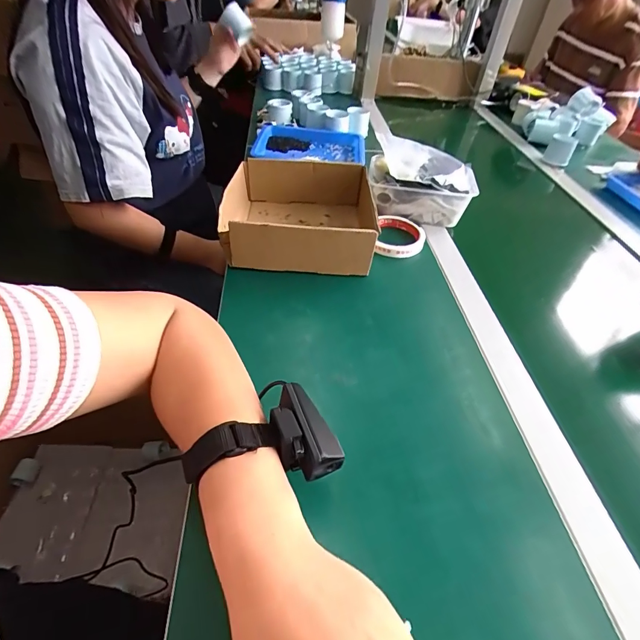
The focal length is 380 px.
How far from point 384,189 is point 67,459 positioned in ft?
3.368

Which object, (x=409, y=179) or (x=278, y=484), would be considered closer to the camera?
(x=278, y=484)

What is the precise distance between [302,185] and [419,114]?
0.744 metres

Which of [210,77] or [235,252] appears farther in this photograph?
[210,77]

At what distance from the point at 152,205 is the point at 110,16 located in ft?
0.967

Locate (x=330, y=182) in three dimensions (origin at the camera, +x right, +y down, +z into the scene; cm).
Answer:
(1.7, -21.8, 60.3)

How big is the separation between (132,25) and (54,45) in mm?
171

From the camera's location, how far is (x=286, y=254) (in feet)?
1.554

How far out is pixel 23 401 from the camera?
0.223 m

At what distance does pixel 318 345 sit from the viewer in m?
0.419

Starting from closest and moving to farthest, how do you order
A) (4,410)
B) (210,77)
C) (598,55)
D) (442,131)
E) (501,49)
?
1. (4,410)
2. (210,77)
3. (501,49)
4. (442,131)
5. (598,55)

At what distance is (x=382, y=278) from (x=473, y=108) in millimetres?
919

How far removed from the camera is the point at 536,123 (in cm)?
92.2

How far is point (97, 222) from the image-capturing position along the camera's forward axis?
2.101 feet

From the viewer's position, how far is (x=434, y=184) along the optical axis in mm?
565

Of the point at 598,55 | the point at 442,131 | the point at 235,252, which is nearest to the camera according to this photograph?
the point at 235,252

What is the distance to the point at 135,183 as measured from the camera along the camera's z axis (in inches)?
23.59

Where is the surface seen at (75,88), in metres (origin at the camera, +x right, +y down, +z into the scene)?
(-0.335, -0.317, 0.519)

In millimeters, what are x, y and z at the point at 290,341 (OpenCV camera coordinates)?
(-33, 24, 421)

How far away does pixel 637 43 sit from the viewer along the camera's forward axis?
1.314 metres

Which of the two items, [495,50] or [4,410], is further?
[495,50]

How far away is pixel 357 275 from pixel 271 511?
0.343 m

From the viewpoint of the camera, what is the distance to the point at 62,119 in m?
0.545
